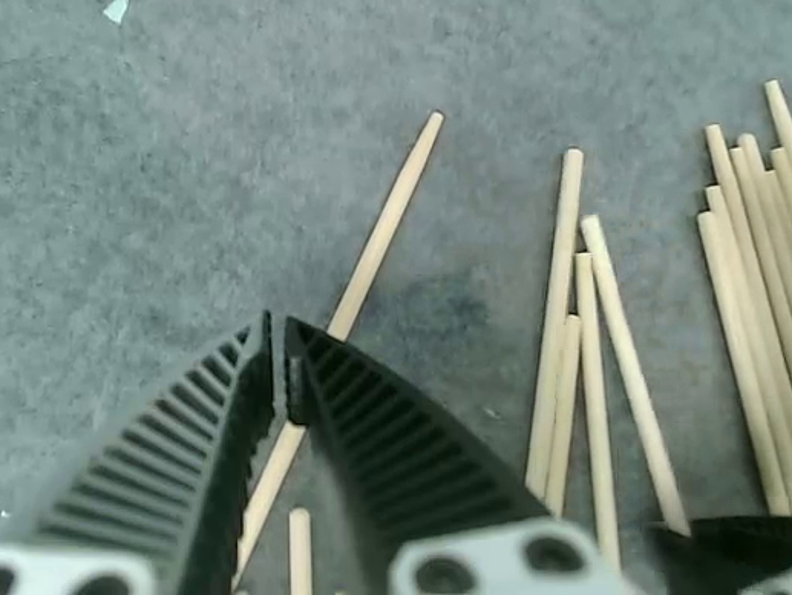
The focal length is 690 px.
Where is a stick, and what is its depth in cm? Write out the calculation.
Location: (662, 473)
Endpoints: (587, 217), (679, 533)
Span in the image = √((679 − 587)² + (533 − 217)²) = 329 px
Actual span ≈ 10.1 cm
Distance from the camera = focal length × actual span / span in the image = 690 × 10.1 / 329 = 21.2 cm
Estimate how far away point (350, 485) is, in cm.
9.0
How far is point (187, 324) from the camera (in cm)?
18.8
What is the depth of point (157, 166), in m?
0.192
